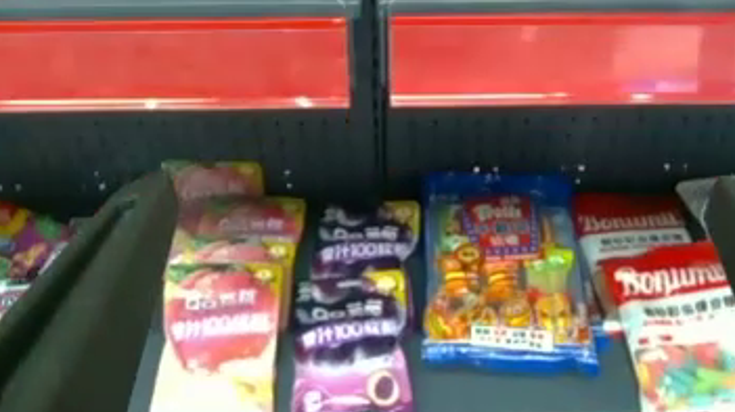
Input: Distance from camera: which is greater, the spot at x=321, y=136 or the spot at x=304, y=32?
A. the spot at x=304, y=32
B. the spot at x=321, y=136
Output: B
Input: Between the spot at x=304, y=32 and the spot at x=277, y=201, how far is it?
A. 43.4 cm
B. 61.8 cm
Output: A
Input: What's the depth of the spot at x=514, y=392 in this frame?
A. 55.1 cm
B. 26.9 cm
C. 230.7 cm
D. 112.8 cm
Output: A
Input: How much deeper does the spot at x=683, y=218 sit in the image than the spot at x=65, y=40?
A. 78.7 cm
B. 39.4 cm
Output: B
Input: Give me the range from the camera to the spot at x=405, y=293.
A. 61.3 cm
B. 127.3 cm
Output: A
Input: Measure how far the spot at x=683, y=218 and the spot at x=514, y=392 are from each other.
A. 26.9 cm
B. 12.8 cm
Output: A
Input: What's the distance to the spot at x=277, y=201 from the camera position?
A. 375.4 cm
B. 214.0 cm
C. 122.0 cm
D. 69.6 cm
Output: D
